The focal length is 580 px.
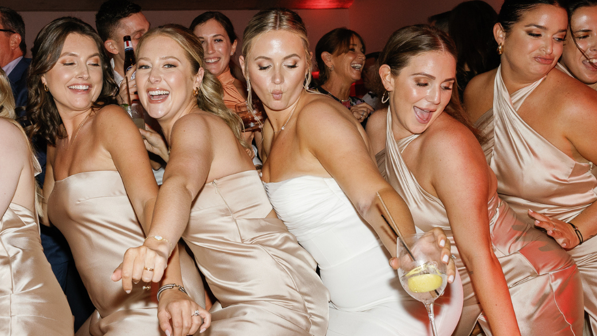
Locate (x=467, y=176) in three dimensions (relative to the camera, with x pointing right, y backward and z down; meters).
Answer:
(0.64, -2.16, 0.03)

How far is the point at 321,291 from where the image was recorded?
2195 millimetres

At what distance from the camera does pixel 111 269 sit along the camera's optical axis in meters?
2.36

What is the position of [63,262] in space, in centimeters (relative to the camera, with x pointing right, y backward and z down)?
(-143, -350, 57)

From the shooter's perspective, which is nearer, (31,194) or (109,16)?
(31,194)

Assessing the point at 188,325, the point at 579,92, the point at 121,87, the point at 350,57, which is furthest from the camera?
the point at 350,57

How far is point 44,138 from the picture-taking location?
2.74 meters

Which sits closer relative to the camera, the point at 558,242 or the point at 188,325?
the point at 188,325

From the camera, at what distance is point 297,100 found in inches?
94.6

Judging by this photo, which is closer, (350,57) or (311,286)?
(311,286)

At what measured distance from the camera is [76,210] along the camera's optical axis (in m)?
2.36

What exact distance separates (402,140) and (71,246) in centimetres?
149

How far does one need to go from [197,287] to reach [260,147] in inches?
30.0

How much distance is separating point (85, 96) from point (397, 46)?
1.42 meters

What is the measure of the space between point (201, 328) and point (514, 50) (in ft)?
6.50

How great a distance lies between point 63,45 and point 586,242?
262cm

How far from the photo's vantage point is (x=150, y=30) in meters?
2.56

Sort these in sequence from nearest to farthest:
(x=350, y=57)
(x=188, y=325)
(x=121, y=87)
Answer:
(x=188, y=325) → (x=121, y=87) → (x=350, y=57)

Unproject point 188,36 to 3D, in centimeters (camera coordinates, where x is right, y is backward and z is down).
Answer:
(-48, -256, -58)

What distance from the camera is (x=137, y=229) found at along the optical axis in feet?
7.86

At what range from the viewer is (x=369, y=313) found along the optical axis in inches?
85.2

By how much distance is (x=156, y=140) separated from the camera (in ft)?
9.27

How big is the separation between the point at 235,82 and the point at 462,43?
5.05 ft
